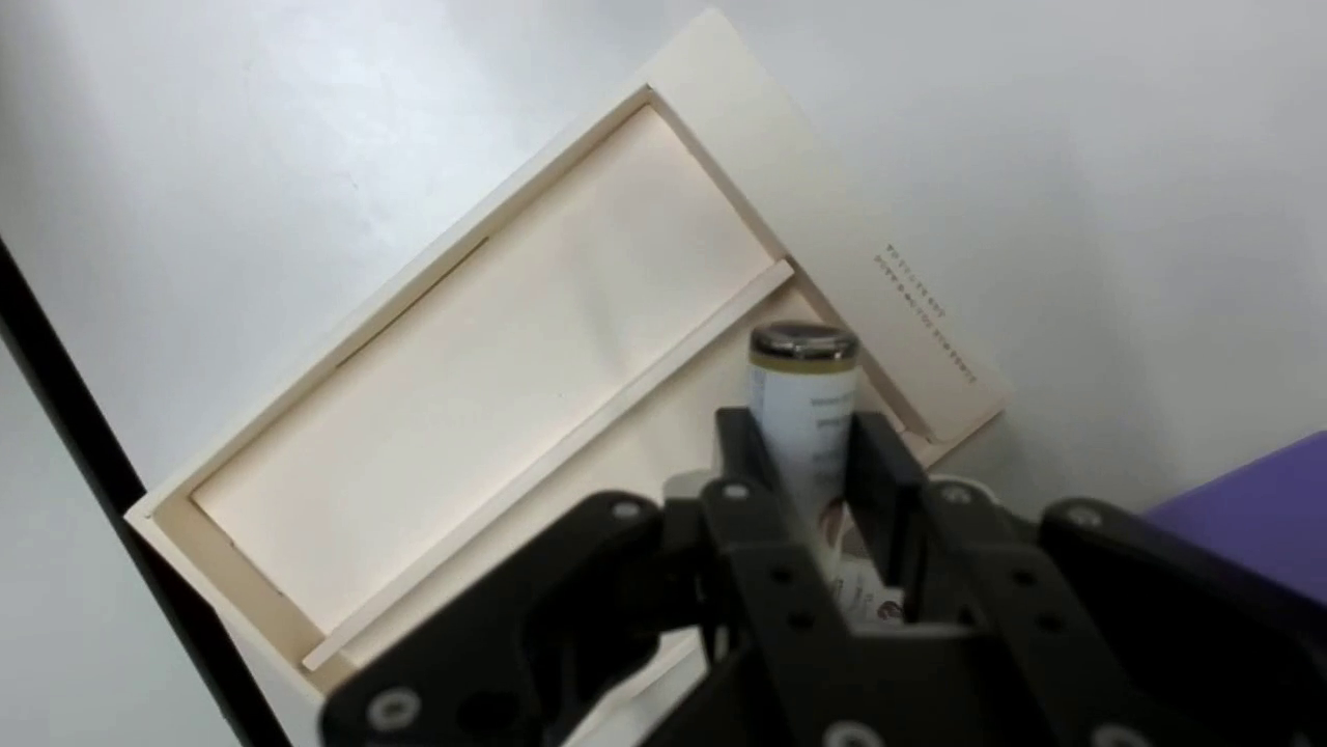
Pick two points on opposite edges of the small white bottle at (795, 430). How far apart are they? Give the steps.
Actual size ≈ 1.9 cm
Endpoints: (760, 430), (849, 430)
Apparent size = 849 - 760 = 89 px
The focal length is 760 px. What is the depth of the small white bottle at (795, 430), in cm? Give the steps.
Distance from the camera = focal length · actual size / apparent size = 760 · 1.9 / 89 = 16.2 cm
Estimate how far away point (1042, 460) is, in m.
0.324
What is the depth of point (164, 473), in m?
0.309
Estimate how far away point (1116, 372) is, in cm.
32.0
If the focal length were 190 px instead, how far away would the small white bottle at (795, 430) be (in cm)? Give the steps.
Distance from the camera = focal length · actual size / apparent size = 190 · 1.9 / 89 = 4.1 cm
